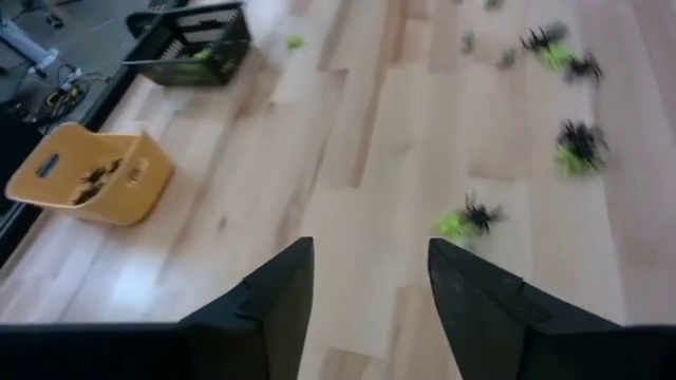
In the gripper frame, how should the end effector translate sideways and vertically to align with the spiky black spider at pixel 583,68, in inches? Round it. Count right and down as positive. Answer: (+8, -2)
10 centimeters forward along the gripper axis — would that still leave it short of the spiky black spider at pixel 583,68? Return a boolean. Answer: true
